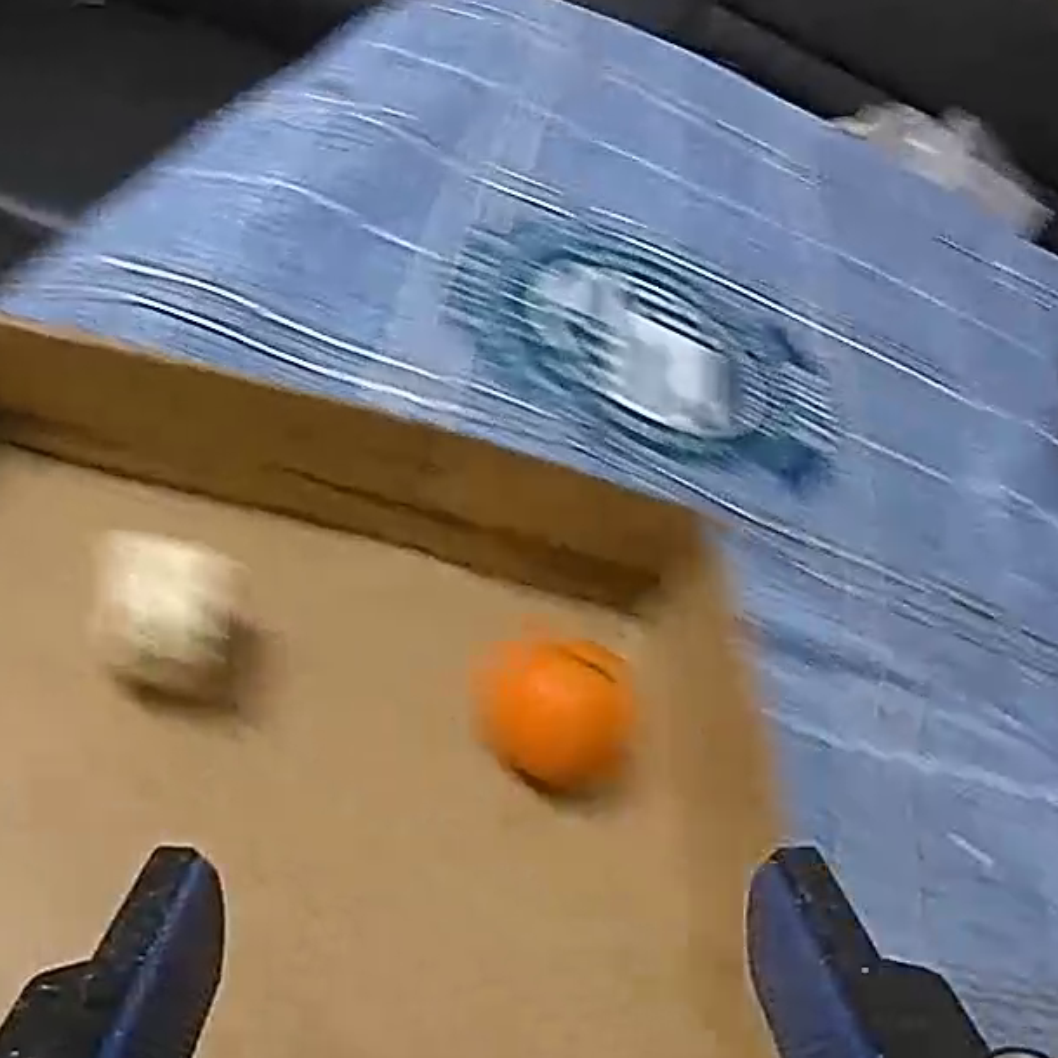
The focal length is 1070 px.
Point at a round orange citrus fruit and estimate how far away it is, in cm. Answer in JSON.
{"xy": [556, 707], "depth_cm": 23.2}
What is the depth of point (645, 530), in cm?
27.0
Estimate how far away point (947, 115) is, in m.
1.134
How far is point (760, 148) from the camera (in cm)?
54.5
